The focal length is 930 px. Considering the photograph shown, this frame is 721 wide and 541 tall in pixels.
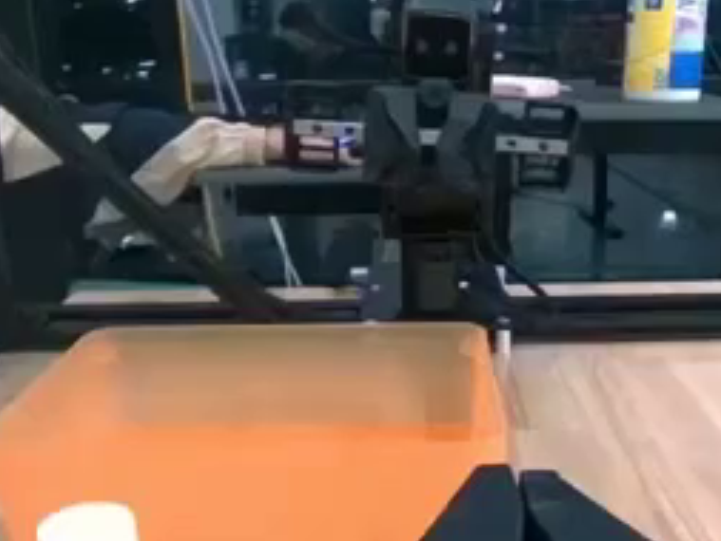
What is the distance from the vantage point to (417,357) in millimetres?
604

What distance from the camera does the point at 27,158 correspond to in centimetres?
78.9

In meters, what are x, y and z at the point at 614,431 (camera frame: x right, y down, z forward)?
(0.165, 0.104, 0.581)

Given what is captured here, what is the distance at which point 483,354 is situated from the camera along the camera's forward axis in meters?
0.54

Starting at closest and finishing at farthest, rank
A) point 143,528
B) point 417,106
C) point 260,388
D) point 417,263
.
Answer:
1. point 143,528
2. point 417,106
3. point 260,388
4. point 417,263

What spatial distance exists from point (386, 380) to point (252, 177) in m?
0.71

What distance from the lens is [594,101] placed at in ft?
4.33

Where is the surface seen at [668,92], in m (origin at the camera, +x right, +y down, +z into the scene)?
(0.434, -0.249, 1.284)

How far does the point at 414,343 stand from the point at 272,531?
0.662ft

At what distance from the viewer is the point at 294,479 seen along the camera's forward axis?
0.42 metres

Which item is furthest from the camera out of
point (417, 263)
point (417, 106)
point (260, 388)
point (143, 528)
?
point (417, 263)

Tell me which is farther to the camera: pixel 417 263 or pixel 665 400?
pixel 417 263

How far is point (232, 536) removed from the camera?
17.02 inches

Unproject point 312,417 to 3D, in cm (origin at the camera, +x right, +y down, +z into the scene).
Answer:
(-3.0, 9.7, 60.8)

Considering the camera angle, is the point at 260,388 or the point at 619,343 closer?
the point at 260,388

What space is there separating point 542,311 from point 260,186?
0.58m

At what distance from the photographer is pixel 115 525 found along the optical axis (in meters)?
0.35

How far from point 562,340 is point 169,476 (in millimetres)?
423

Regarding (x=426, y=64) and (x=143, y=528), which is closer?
(x=143, y=528)

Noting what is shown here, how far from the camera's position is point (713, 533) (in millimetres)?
449

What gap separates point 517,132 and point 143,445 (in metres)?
0.31

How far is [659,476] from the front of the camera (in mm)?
516

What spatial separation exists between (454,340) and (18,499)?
283 millimetres
